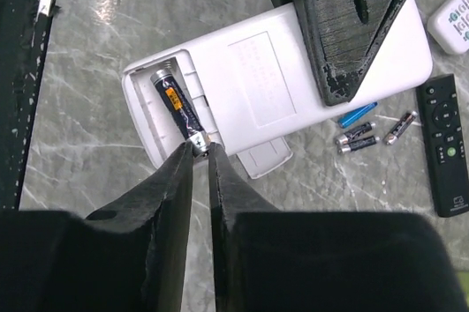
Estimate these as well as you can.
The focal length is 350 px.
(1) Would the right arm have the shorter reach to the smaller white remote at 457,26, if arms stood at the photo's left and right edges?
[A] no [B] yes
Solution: B
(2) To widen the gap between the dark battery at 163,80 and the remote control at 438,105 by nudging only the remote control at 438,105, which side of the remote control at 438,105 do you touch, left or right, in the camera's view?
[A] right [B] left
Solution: B
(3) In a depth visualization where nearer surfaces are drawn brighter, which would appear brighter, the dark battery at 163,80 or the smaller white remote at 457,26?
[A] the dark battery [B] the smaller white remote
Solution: A
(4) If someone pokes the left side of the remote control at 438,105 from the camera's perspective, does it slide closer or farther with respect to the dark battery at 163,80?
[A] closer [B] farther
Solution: B
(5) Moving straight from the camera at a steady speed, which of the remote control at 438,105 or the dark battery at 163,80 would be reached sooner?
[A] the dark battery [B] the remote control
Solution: A
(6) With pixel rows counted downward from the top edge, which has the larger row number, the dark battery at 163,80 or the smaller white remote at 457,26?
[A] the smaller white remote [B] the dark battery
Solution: B
